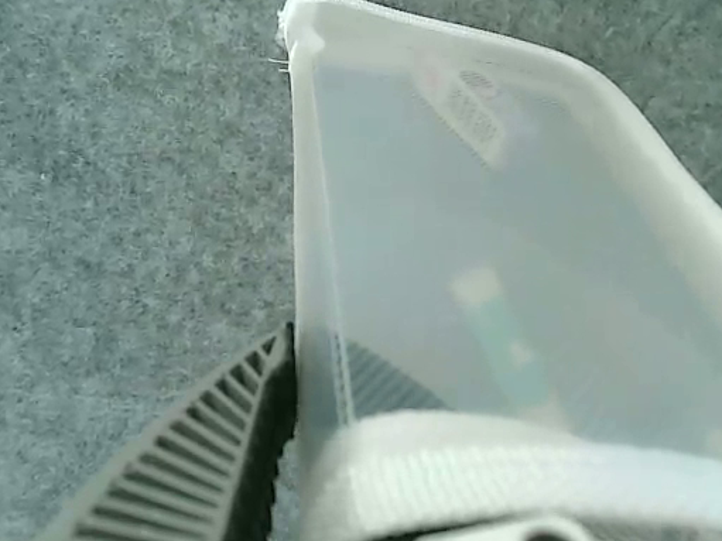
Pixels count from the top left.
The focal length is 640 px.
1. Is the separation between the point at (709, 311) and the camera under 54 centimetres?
Yes
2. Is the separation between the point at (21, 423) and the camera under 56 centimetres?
Yes
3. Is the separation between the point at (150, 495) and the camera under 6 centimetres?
No
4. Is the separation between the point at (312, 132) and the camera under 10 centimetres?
No
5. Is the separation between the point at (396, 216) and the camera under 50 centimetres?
Yes
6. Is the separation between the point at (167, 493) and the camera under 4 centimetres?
No
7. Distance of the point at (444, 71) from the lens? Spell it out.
Twenty-four centimetres
